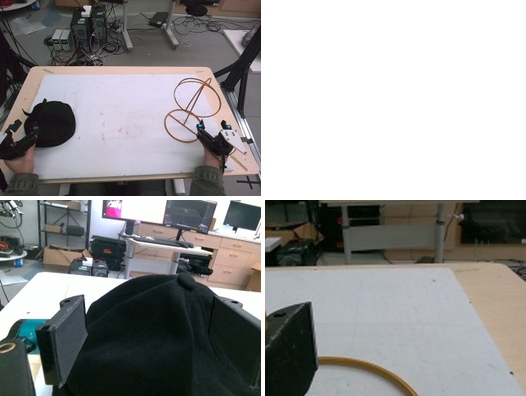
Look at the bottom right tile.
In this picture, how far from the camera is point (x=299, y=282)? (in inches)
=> Close to 16.3 in.
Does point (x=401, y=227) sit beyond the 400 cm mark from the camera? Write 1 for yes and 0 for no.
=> 0
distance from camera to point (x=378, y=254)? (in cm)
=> Around 285.3 cm.
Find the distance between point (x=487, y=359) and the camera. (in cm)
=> That's 23.9 cm.
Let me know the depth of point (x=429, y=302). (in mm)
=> That's 343 mm.
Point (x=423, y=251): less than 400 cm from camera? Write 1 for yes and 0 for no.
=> 1
